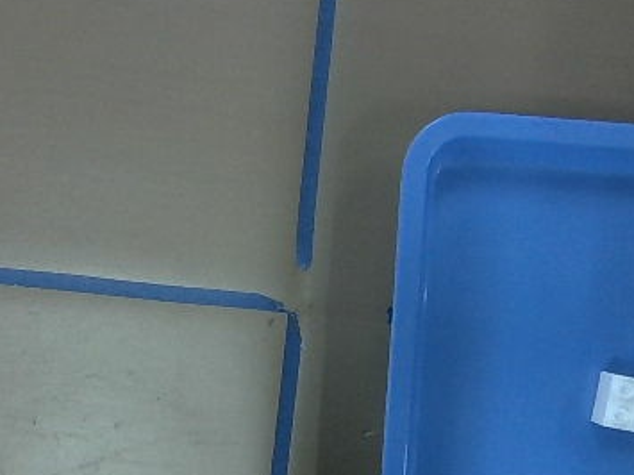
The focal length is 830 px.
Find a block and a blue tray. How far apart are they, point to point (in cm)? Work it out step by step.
Block: at (627, 404), depth ≈ 49.5 cm
Blue tray: at (572, 249), depth ≈ 50.9 cm
Gap in the image plane ≈ 9.9 cm
Depth gap = 50.9 - 49.5 = 1.4 cm
Straight-line distance = √(gap in the image plane² + depth gap²) = √(9.9² + 1.4²) = 10.0 cm
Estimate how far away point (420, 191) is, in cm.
47.6
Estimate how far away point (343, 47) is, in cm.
49.9
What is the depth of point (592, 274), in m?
0.510
